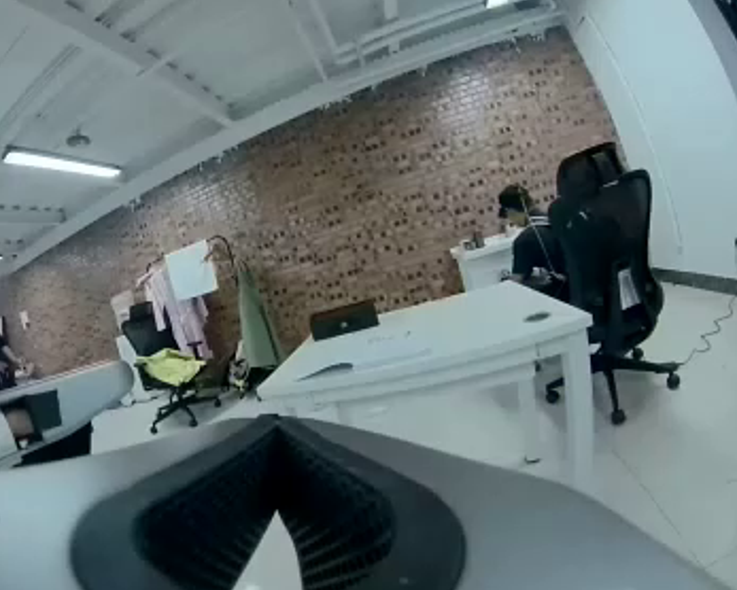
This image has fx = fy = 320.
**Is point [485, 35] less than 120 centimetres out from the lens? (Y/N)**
N

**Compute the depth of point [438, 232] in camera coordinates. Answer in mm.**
2763 millimetres

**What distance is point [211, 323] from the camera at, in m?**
3.129 metres

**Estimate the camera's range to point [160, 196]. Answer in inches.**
116.3 inches

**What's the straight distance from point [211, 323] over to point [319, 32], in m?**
3.001 metres

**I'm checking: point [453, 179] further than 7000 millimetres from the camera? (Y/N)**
N

